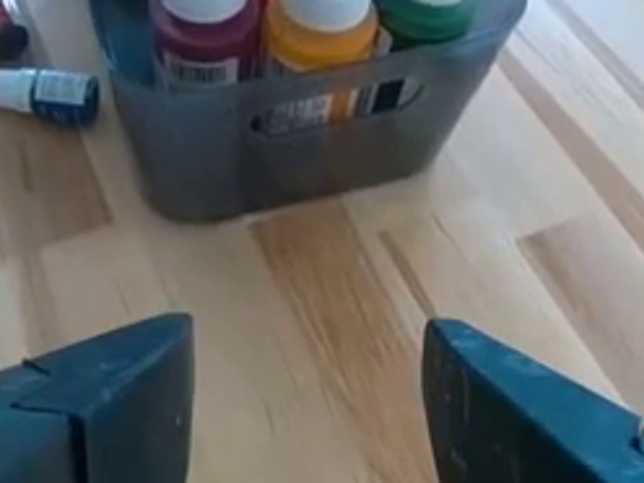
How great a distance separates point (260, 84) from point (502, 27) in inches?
2.90

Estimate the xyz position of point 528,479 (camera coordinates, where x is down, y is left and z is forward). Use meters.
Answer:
(0.021, -0.018, 0.078)

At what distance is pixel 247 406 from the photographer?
0.907 feet

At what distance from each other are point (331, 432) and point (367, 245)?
0.239 ft

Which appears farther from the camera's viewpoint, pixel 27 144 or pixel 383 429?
pixel 27 144

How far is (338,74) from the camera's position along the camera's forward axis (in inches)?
9.56

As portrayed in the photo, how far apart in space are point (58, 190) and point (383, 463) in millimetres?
153

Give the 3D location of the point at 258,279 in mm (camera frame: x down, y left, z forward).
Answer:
(13, 23, 301)

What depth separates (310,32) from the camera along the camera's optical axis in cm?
24.0

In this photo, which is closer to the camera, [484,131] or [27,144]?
[27,144]

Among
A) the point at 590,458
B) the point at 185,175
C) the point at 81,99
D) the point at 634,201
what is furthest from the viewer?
the point at 634,201

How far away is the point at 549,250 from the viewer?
0.32 m

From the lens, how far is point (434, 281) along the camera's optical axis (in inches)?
12.21

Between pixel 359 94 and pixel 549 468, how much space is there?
0.633 ft

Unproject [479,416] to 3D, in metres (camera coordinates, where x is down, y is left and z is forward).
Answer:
(0.018, -0.016, 0.089)

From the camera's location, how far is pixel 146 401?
8.1 centimetres

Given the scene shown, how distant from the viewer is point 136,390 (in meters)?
0.08

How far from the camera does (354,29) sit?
242 millimetres

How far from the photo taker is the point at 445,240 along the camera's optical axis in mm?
320

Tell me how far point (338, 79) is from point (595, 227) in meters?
0.14

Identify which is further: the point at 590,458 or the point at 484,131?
the point at 484,131

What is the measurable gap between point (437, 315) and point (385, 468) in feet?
0.19

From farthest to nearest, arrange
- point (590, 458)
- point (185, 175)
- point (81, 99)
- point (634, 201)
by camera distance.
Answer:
1. point (634, 201)
2. point (81, 99)
3. point (185, 175)
4. point (590, 458)
